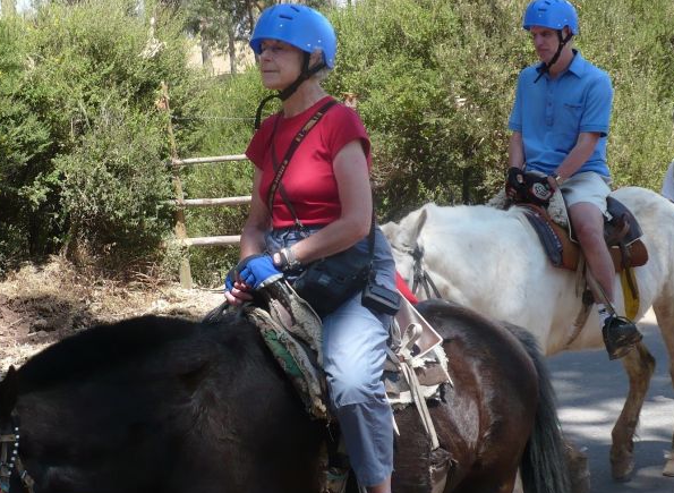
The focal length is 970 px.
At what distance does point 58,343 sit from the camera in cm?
317

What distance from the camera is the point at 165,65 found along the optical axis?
13.0 metres

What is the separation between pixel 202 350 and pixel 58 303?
27.5 feet

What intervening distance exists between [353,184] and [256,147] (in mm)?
519

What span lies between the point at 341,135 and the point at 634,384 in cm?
435

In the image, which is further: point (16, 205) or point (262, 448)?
point (16, 205)

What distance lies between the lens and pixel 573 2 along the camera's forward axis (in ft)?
48.0

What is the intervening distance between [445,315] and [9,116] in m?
8.64

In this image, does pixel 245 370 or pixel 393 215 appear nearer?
pixel 245 370

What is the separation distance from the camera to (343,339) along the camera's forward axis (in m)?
3.38

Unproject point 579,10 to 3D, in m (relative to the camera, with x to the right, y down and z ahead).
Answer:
(3.71, -3.60, 14.79)

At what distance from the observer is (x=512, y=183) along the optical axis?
6119 millimetres

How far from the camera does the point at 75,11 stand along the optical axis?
12.3 m

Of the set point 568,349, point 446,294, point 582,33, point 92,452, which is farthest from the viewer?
point 582,33

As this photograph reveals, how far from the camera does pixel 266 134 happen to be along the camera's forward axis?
3671mm

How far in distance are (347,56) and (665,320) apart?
892cm

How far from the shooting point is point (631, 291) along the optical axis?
21.2 ft

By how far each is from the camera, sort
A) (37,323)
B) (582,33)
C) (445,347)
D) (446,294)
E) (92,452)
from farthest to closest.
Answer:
1. (582,33)
2. (37,323)
3. (446,294)
4. (445,347)
5. (92,452)

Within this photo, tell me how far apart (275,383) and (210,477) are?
1.30 feet

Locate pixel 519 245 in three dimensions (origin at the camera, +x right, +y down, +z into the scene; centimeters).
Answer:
(107, -1, 573)

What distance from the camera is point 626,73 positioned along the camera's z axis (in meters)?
14.7

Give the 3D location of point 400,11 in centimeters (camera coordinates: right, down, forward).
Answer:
(96, -355, 1462)
